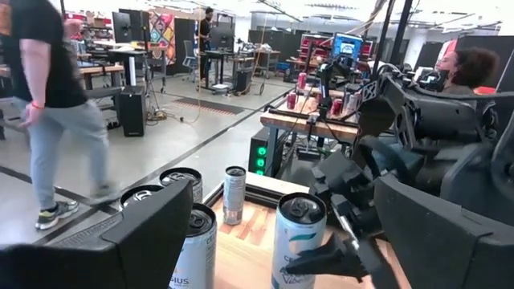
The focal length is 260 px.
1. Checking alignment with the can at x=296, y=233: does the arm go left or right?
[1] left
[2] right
2
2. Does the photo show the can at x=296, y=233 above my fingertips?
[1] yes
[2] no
2
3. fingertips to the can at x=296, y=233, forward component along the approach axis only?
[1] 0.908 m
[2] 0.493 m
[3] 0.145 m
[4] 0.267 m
3
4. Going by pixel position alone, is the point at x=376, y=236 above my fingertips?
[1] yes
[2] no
2
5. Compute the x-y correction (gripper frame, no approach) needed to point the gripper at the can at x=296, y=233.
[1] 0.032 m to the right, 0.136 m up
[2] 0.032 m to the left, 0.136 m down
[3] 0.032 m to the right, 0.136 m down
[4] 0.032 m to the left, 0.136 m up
3
